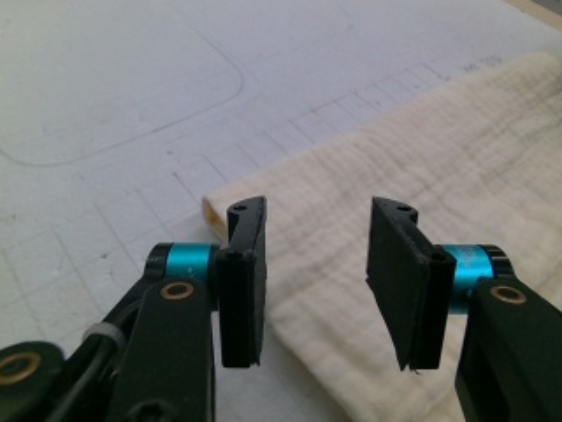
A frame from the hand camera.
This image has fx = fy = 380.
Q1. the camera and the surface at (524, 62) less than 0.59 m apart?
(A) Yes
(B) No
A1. (A)

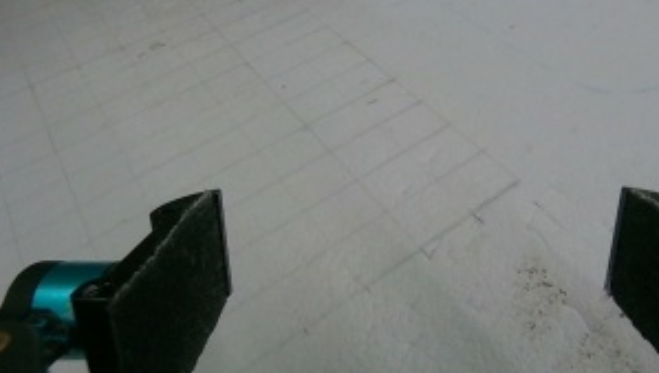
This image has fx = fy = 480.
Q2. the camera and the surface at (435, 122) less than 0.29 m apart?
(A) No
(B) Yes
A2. (B)

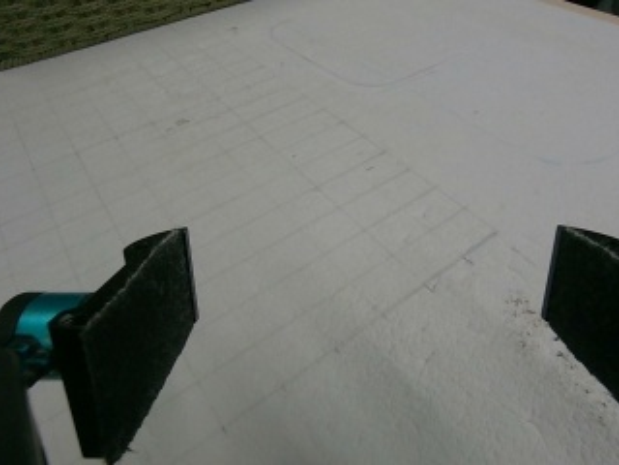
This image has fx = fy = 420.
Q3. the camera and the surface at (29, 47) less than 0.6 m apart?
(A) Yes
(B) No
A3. (A)

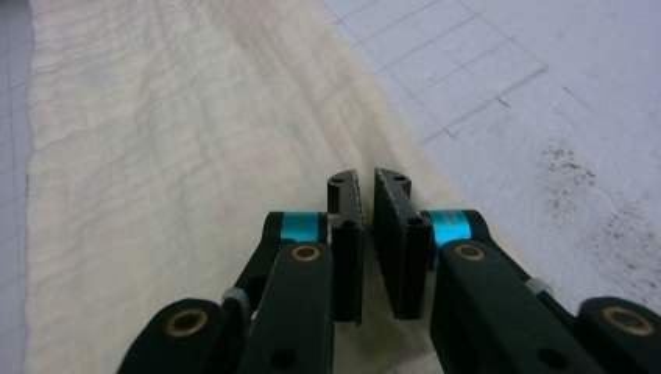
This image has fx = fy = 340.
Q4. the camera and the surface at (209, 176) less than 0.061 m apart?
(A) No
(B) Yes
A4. (A)

